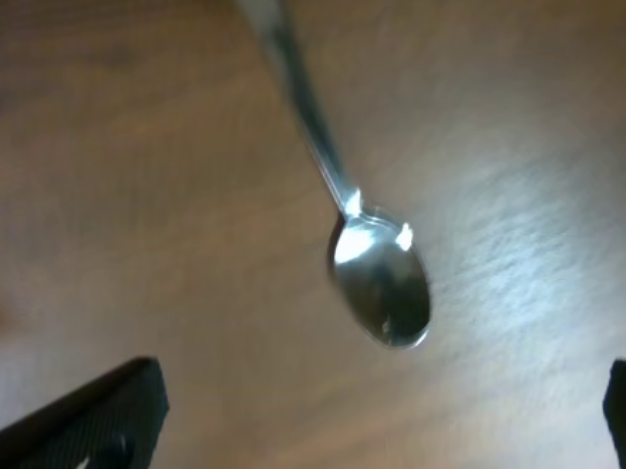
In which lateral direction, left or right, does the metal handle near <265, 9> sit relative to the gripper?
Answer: Left
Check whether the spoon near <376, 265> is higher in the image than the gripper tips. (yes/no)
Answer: Yes
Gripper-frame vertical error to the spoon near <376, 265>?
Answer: Down by 4.3 cm
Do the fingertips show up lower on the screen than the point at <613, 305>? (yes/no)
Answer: Yes
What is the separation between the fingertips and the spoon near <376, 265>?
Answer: Roughly 12.4 cm
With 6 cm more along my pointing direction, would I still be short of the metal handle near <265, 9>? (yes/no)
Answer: Yes
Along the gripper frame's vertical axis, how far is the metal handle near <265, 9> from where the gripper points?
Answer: Up by 6.9 cm
